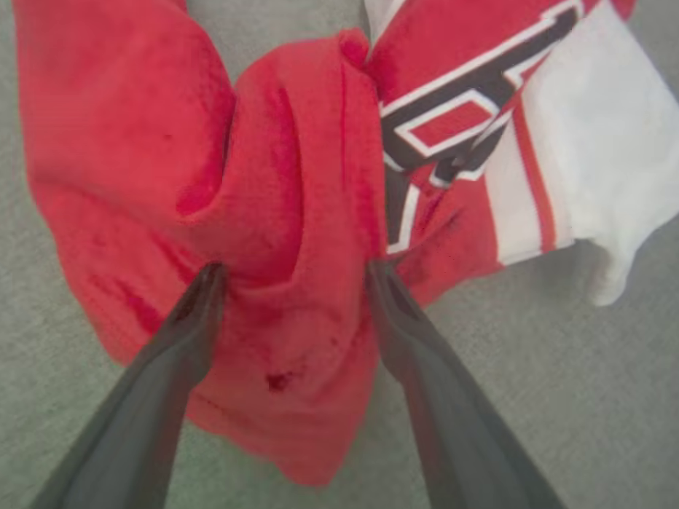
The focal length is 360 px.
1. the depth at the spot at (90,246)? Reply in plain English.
Maybe 0.102 metres.
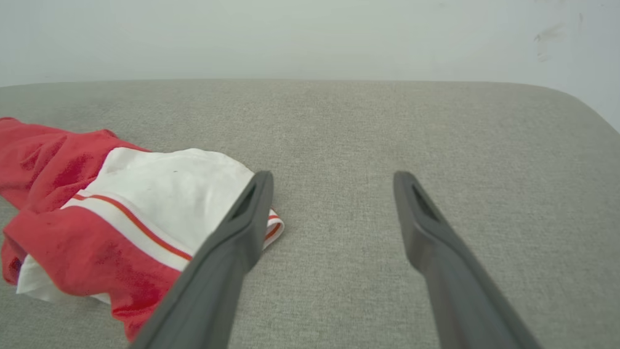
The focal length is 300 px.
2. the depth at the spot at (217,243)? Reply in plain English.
Maybe 0.079 metres.
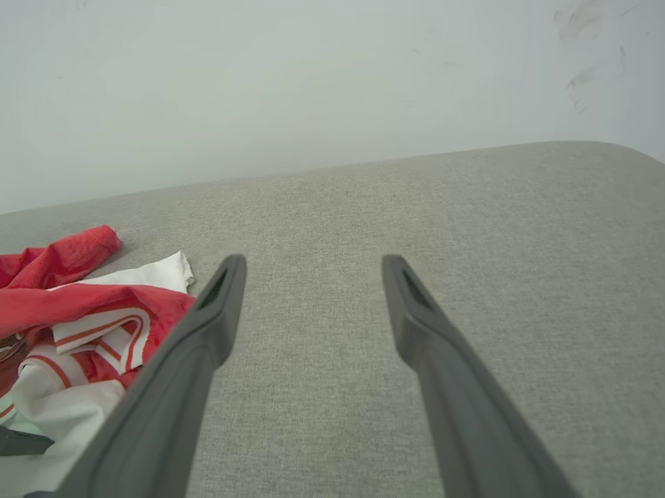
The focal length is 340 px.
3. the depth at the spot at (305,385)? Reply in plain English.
Maybe 0.204 metres.
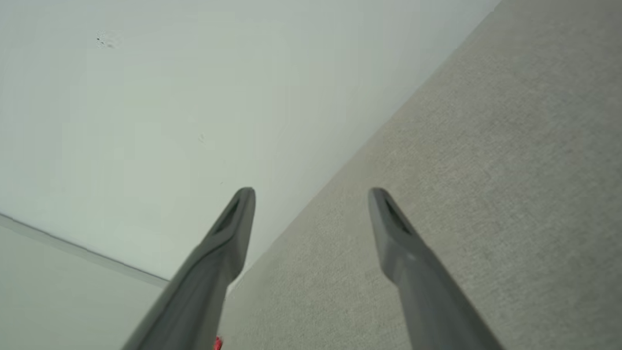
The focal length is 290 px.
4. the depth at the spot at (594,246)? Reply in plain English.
Maybe 0.138 metres.
